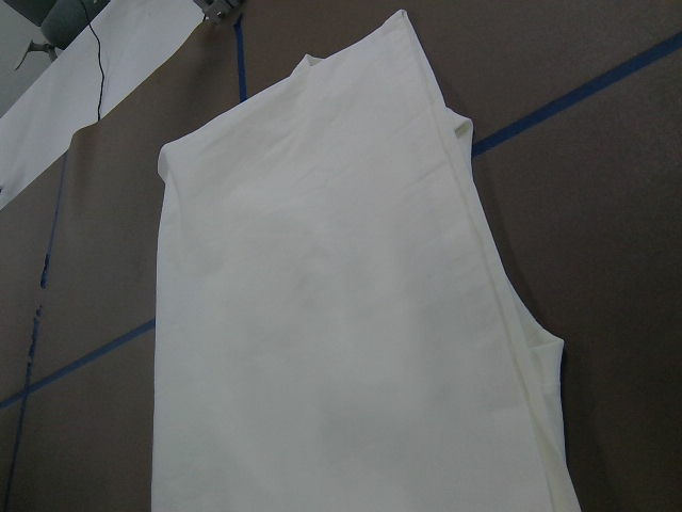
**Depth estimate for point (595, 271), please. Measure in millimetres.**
267 millimetres

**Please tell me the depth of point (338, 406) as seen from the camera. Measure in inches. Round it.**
13 inches

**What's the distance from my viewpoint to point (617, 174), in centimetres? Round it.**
28 centimetres

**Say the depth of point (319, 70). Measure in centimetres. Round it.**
48 centimetres

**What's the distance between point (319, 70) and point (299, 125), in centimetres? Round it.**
6 centimetres

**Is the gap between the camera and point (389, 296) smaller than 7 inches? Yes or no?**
no

